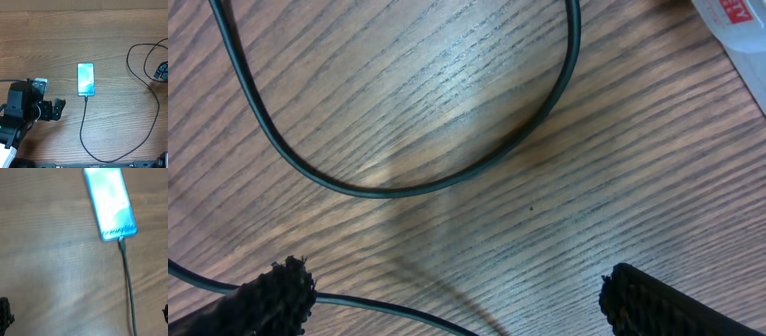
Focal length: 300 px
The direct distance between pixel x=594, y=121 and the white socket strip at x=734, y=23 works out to 5.5 cm.
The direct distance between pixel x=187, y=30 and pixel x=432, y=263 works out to 16.7 cm.
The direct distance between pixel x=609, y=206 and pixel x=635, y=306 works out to 6.7 cm.
